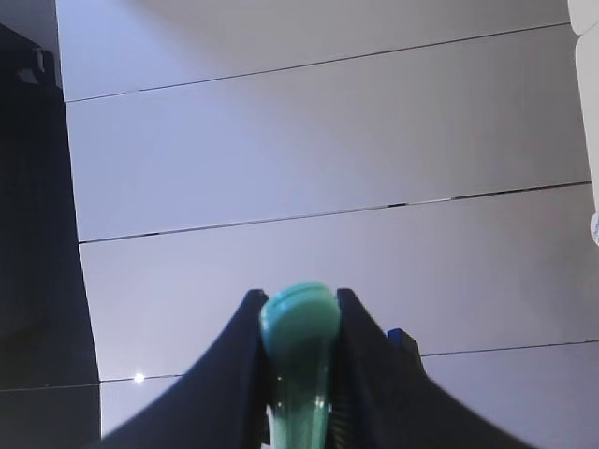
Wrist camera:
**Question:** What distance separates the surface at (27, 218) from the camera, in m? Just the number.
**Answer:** 2.82

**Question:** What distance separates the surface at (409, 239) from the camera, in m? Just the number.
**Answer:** 1.13

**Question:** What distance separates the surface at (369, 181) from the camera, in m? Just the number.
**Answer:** 1.15

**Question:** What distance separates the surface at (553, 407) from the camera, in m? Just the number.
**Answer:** 1.08

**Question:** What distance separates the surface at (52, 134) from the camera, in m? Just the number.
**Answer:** 2.84

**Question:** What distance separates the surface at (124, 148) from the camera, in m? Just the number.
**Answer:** 1.25

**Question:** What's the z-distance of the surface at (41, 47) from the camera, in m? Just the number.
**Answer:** 3.35

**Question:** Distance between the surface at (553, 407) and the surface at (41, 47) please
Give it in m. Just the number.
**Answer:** 3.72

